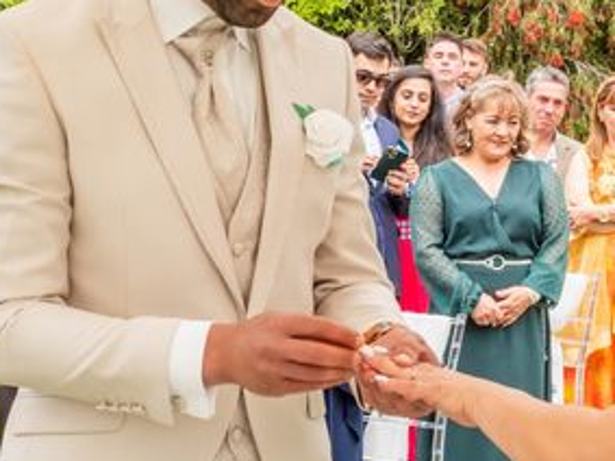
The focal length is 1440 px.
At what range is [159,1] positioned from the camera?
7.67ft

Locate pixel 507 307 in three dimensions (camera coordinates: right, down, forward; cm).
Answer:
(90, 35, 641)

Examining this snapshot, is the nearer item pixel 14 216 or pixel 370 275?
pixel 14 216

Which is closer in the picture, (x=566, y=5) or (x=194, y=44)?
(x=194, y=44)

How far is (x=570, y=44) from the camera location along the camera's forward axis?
17104 millimetres

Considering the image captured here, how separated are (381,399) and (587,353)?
5.51m

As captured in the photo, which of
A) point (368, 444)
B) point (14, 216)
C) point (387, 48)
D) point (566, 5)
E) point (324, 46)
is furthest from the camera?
point (566, 5)

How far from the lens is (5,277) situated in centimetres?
216

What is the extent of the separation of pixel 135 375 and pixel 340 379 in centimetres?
31

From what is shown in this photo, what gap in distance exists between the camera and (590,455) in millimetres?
2212

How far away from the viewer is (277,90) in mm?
2382

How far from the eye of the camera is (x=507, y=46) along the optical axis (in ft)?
56.8

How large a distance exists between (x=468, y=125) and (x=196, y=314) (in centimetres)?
449

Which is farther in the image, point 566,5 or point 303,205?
point 566,5

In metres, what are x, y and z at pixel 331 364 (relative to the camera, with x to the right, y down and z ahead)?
(0.04, 0.20, 2.11)

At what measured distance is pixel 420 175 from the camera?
22.1 feet

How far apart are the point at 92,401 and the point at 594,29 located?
1601 cm

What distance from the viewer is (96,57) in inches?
88.6

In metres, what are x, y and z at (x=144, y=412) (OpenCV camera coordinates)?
(-0.25, 0.27, 2.18)

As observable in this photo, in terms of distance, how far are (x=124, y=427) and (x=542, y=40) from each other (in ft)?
49.7

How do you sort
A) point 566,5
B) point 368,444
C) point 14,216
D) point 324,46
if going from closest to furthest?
1. point 14,216
2. point 324,46
3. point 368,444
4. point 566,5

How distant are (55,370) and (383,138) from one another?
519cm

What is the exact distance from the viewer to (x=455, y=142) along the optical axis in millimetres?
6702
